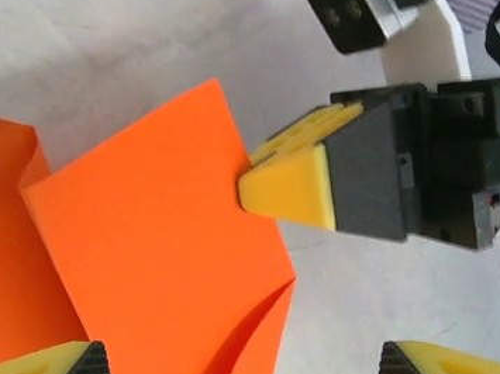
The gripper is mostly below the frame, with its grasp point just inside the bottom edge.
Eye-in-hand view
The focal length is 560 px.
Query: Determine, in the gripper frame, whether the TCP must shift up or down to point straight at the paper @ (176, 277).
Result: In the gripper's frame, the vertical direction toward the paper @ (176, 277) is down.
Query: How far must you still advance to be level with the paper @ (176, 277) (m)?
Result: Along where the gripper points, the separation between its tips and the paper @ (176, 277) is 0.094m.
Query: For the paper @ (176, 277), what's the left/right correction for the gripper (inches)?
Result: Taken left-right from the claw, the paper @ (176, 277) is located 0.9in to the left.
